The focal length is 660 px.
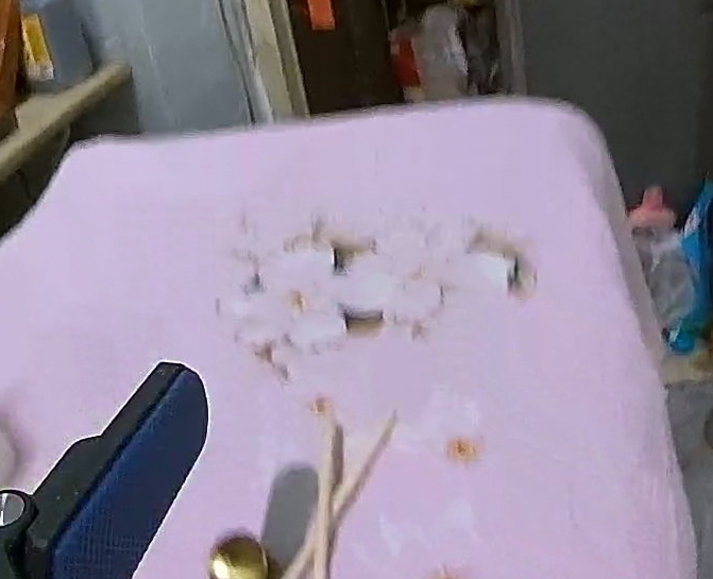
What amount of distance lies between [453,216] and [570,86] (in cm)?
90.2

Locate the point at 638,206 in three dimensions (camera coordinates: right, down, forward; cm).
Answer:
(60.0, -16.9, 130.0)

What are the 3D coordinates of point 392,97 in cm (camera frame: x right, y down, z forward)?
(9.2, -52.0, 172.4)

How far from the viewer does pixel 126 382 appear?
13.88 inches

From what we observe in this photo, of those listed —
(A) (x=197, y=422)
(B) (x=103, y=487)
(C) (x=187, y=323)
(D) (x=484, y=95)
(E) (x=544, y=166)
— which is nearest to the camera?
(B) (x=103, y=487)

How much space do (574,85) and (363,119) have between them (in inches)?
31.13

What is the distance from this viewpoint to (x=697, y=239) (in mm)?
1121

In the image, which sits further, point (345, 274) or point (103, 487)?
point (345, 274)

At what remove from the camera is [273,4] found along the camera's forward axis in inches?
33.77

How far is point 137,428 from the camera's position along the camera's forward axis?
0.311ft

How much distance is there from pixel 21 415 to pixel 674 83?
1237 mm

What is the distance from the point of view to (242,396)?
1.068 ft

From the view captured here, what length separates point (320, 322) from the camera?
36.2 cm

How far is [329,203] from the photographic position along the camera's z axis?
46.5 cm

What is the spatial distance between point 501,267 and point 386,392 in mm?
108

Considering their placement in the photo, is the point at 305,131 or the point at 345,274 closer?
the point at 345,274

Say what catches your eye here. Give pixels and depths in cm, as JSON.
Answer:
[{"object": "gold spoon", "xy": [240, 563], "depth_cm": 23.6}, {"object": "chopsticks", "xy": [323, 529], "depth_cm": 25.1}]

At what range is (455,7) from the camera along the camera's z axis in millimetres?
1830
